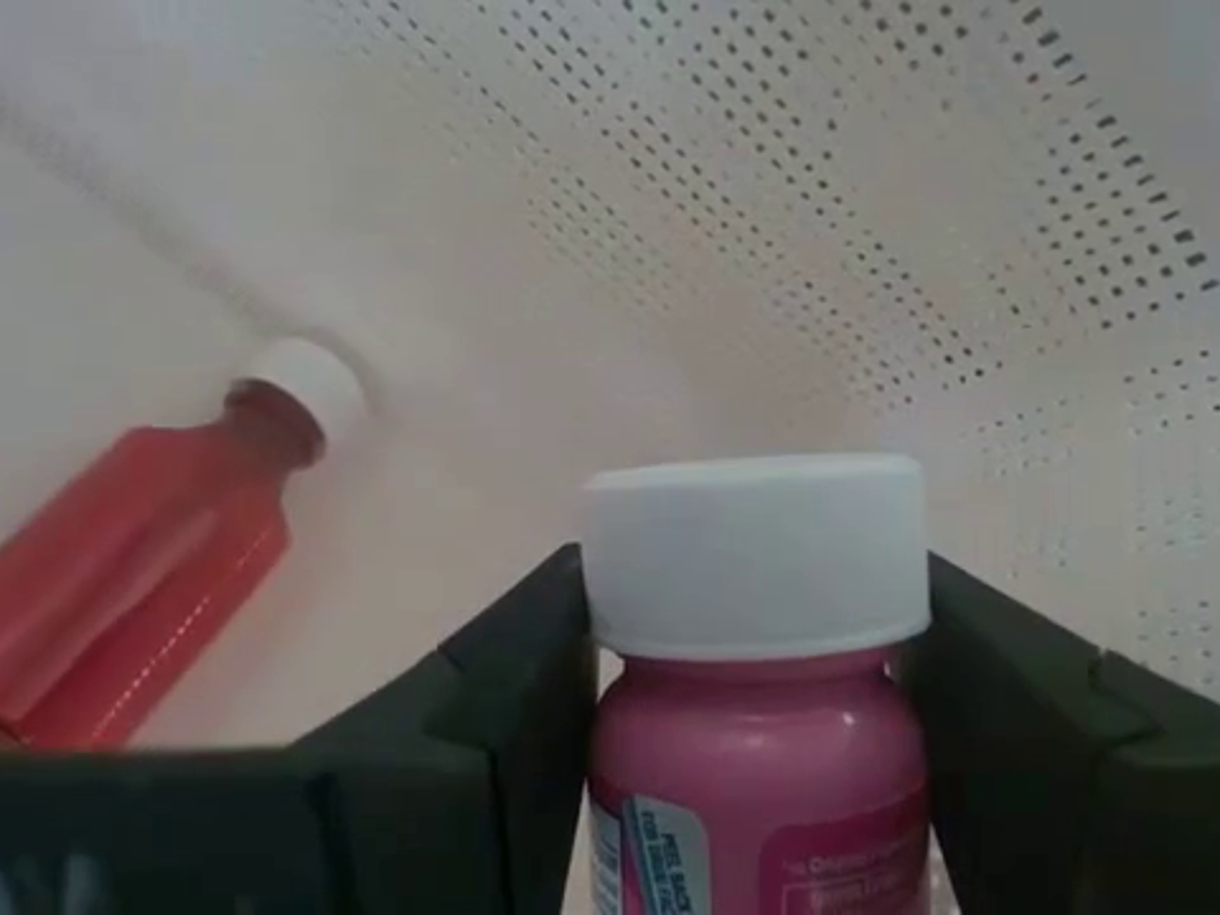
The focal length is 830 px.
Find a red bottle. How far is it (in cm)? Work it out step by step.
Position in the image: (108, 588)
Edges: (73, 479), (217, 637)
Apparent size = √((217 - 73)² + (637 - 479)²) = 214 px
True size ≈ 4.7 cm
Distance from the camera = focal length × true size / apparent size = 830 × 4.7 / 214 = 18.2 cm
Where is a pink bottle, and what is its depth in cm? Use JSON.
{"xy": [758, 763], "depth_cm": 7.5}
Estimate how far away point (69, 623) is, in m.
0.175
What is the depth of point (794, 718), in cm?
7.7
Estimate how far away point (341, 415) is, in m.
0.227
